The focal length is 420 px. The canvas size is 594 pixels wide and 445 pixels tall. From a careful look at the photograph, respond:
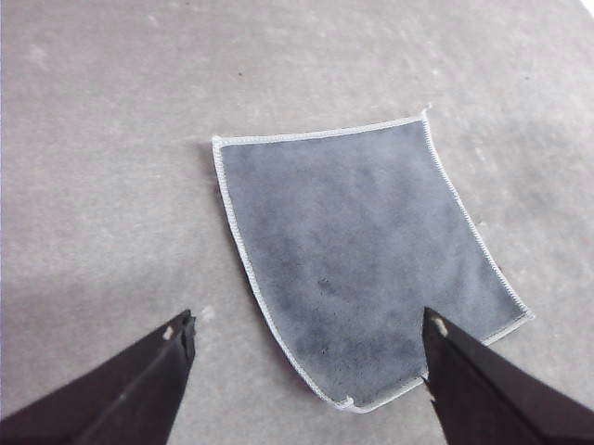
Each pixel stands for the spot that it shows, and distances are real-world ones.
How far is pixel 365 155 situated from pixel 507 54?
15.09 inches

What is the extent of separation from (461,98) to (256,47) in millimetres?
270

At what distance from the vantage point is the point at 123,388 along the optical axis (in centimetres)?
8.1

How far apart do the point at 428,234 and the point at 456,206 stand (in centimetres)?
6.0

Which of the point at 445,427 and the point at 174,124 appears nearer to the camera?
the point at 445,427

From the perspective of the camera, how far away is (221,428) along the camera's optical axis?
257 millimetres

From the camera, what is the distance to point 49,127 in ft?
0.980

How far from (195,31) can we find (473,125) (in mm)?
337

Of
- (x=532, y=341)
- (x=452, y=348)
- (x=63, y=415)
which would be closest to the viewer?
(x=63, y=415)

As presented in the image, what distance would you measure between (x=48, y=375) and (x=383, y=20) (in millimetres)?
520

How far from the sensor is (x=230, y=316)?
0.950 ft

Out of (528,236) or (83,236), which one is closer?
(83,236)

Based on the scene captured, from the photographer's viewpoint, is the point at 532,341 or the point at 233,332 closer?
the point at 233,332

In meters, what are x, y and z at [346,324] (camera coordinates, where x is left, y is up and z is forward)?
(-0.028, -0.077, 0.318)

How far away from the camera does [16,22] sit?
325 millimetres

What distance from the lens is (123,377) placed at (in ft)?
0.279

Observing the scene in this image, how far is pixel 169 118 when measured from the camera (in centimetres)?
34.3

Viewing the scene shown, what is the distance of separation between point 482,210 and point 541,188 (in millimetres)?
123

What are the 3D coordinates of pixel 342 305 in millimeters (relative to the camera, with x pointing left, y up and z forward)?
(-26, -65, 324)

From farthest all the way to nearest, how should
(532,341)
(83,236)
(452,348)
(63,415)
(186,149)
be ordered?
1. (532,341)
2. (186,149)
3. (83,236)
4. (452,348)
5. (63,415)

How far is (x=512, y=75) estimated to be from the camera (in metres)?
0.620

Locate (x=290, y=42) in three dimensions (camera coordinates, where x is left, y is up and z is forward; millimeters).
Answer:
(19, 191, 448)

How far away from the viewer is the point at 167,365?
9.9cm
